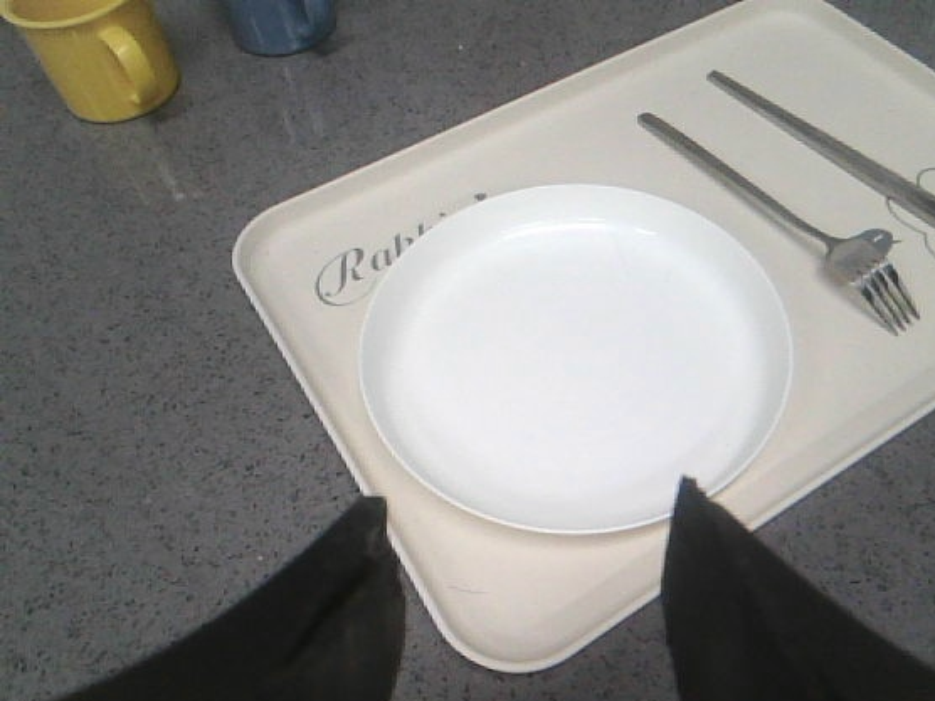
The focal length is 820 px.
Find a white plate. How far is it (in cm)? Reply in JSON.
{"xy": [577, 345], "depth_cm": 37.0}
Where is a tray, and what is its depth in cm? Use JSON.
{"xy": [517, 597], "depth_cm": 30.7}
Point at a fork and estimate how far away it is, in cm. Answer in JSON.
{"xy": [858, 261], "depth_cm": 37.9}
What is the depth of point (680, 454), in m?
0.335
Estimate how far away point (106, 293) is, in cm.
40.7
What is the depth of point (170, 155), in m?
0.465
